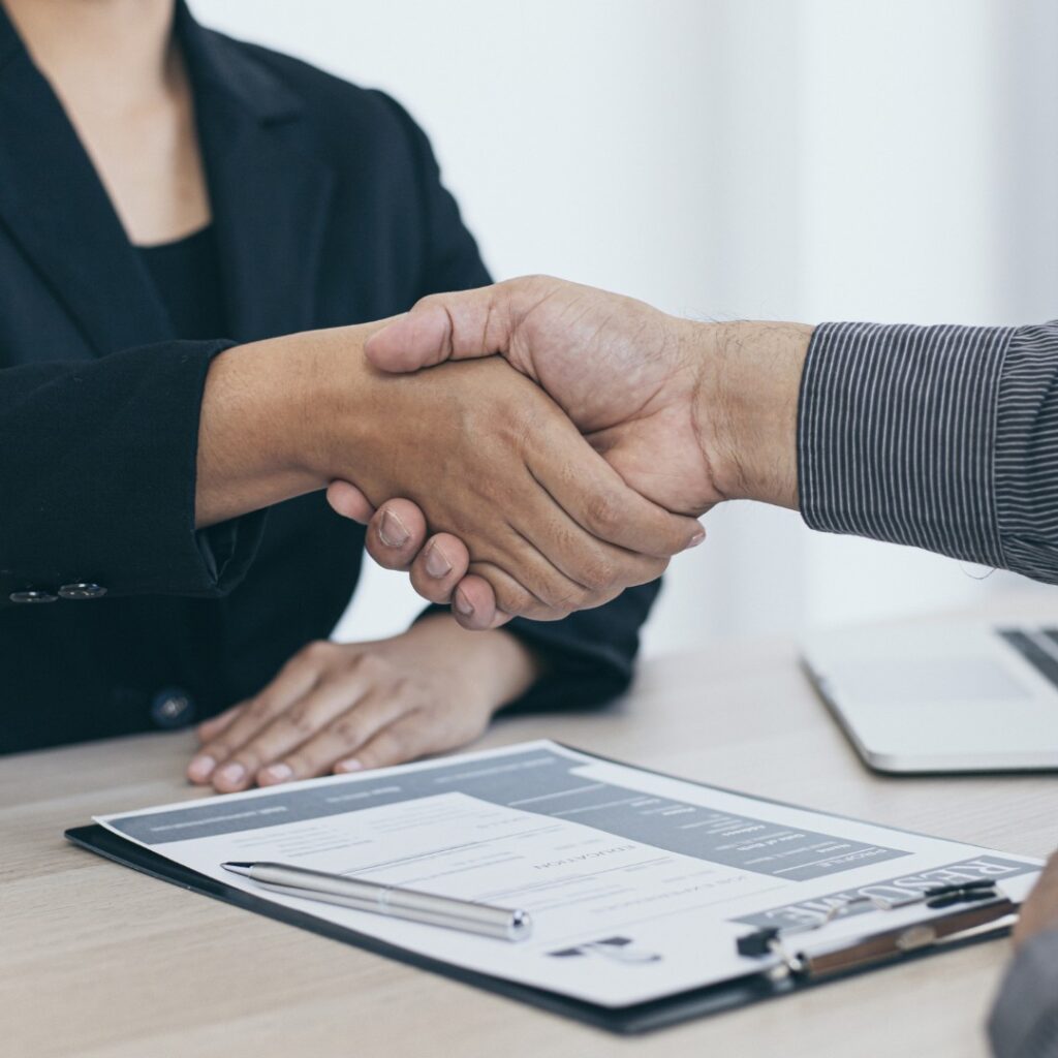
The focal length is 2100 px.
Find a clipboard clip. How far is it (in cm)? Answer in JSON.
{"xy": [881, 941], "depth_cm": 71.9}
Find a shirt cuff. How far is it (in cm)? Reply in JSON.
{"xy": [904, 435], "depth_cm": 98.4}
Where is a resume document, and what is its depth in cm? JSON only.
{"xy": [572, 863], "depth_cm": 82.9}
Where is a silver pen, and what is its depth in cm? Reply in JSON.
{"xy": [387, 899], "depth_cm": 77.4}
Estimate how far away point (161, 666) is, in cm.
123.7
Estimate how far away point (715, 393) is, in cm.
107.2
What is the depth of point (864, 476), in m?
1.003
